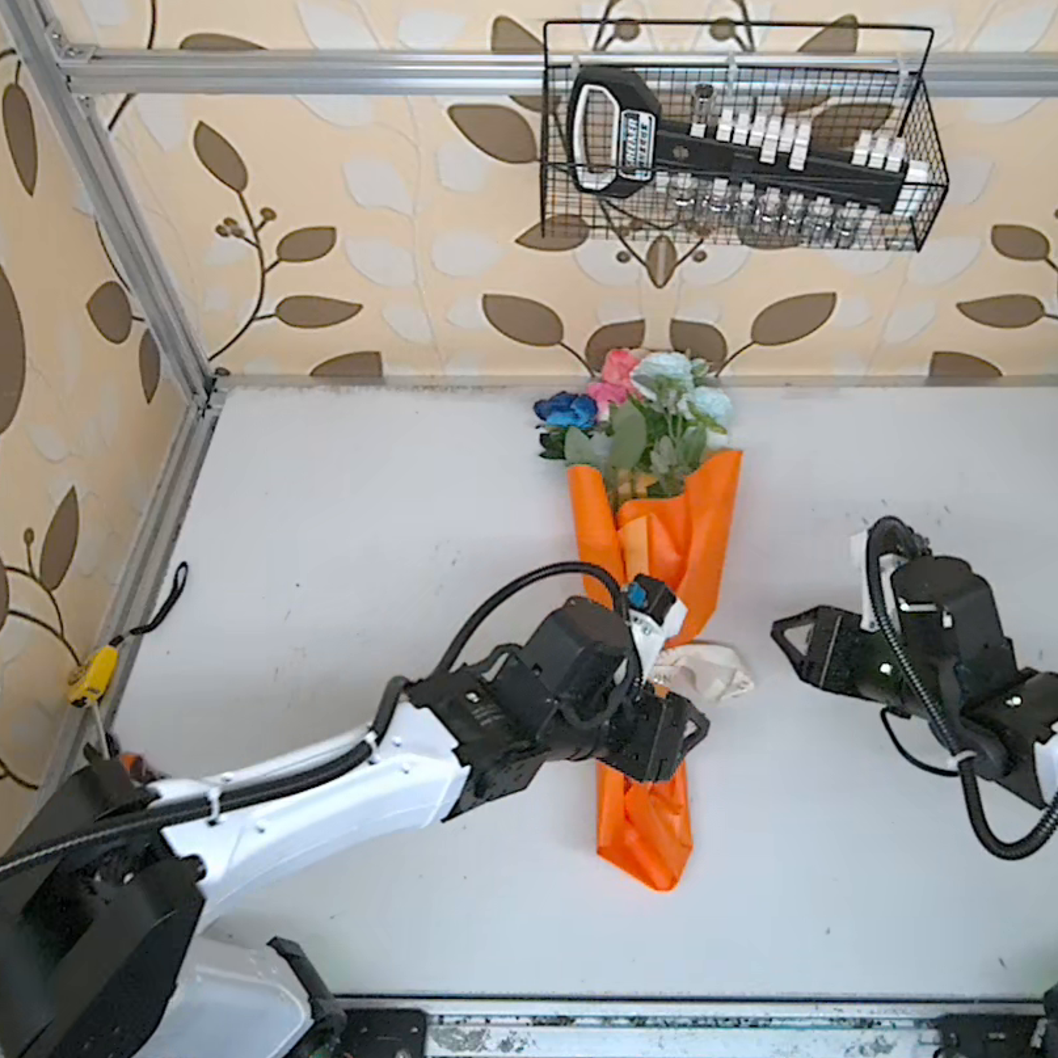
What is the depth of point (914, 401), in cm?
121.7
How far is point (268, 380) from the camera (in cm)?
124.6
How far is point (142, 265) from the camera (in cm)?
111.5
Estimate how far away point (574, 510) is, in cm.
103.9
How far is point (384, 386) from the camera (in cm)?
123.9
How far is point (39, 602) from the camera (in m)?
0.95
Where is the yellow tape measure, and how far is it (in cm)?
(93, 682), 97.5 cm
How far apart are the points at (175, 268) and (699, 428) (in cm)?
64.9
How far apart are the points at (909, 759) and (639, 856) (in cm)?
24.6
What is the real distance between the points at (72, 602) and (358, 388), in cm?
41.6
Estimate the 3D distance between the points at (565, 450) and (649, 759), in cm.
45.2
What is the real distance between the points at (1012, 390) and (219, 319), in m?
1.01
